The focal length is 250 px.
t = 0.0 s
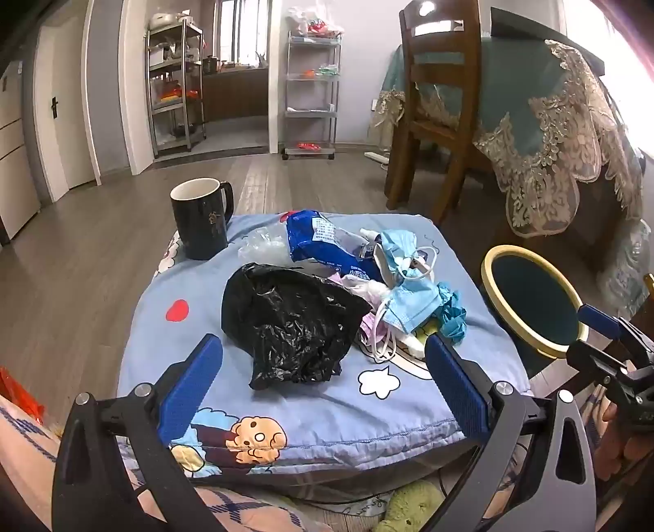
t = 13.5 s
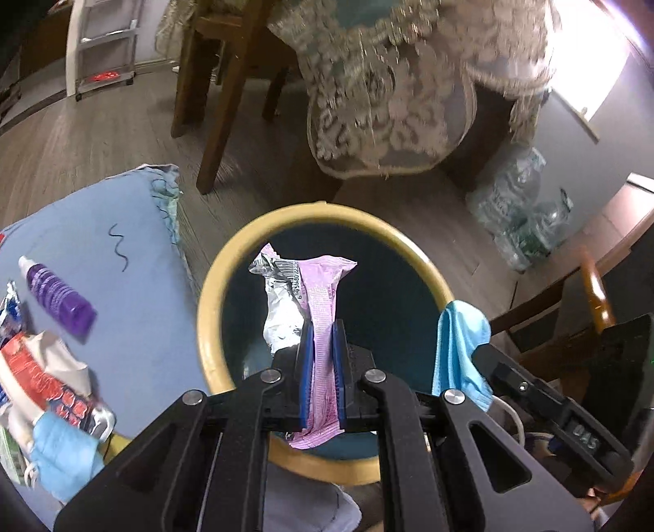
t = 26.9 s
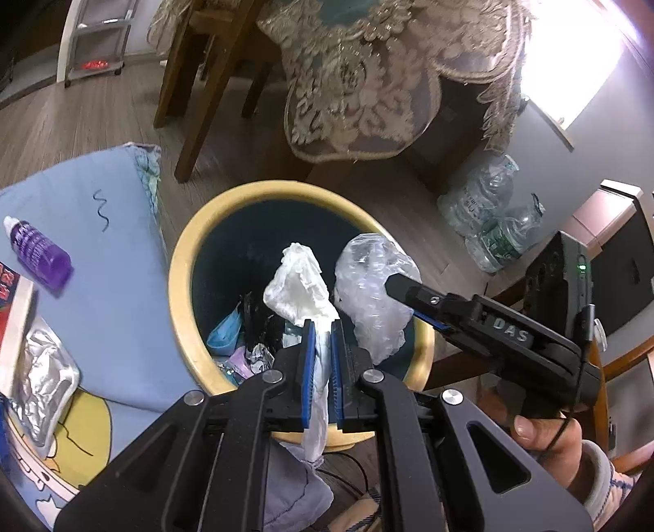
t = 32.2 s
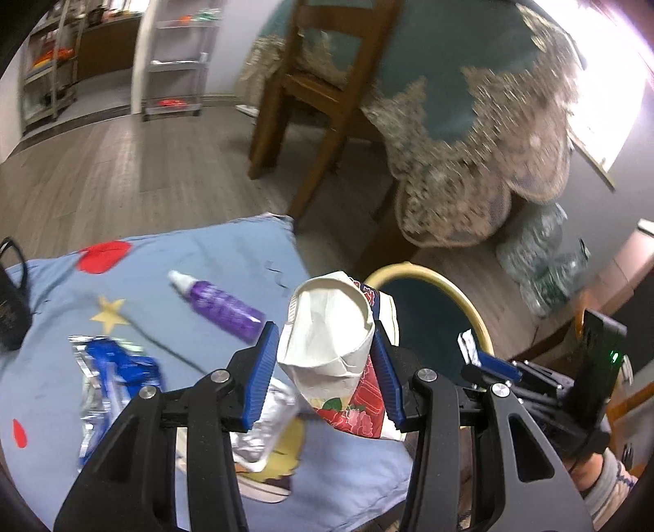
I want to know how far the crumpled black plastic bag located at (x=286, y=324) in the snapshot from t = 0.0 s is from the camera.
228 mm

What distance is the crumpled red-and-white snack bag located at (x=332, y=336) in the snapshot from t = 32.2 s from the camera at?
111 mm

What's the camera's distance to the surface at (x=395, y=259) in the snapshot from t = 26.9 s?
184 mm

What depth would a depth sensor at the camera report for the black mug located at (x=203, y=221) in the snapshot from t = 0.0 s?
335 mm

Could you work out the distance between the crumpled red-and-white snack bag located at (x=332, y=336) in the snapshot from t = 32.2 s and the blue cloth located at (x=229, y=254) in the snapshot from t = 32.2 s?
253 mm

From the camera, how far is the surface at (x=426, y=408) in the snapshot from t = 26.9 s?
67 mm

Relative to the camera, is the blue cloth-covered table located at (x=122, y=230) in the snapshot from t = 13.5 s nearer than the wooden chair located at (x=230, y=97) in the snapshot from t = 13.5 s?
yes

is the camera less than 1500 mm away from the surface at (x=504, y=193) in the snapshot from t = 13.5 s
yes

